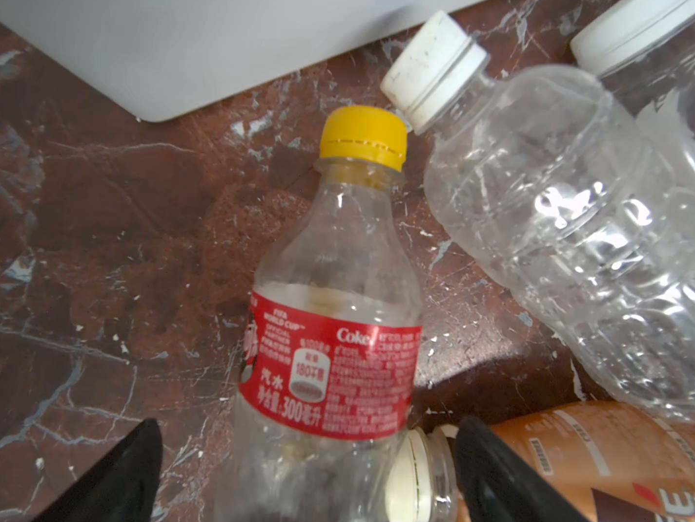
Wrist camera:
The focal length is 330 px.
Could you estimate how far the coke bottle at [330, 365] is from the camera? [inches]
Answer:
About 3.6 in from the camera.
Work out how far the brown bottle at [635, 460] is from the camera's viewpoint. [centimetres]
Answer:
The camera is 13.2 cm from the brown bottle at [635, 460].
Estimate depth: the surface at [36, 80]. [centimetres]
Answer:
Roughly 12.0 cm.
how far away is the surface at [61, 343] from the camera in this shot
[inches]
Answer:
It's about 5.1 in away.
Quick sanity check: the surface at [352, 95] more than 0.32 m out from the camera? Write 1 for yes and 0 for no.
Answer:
0
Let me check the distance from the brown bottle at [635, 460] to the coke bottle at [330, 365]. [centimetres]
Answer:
Close to 12.1 cm.
